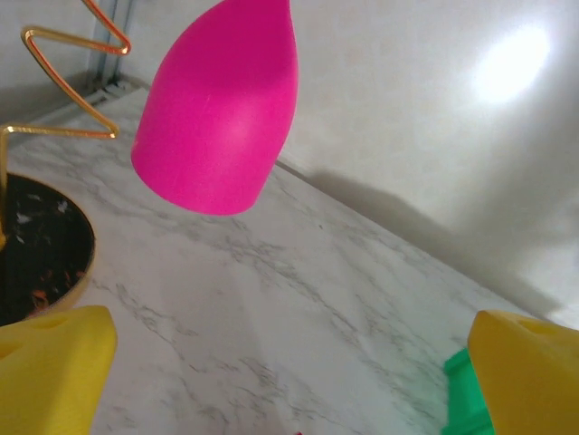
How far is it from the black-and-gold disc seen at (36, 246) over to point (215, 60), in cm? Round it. It's about 21 centimetres.
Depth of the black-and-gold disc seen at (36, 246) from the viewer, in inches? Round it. 10 inches from the camera.
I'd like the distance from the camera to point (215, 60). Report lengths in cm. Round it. About 16 centimetres from the camera.
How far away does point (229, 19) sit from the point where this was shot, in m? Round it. Around 0.16 metres.
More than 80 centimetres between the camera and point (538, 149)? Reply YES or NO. NO.
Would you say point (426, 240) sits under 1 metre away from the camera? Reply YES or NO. YES.
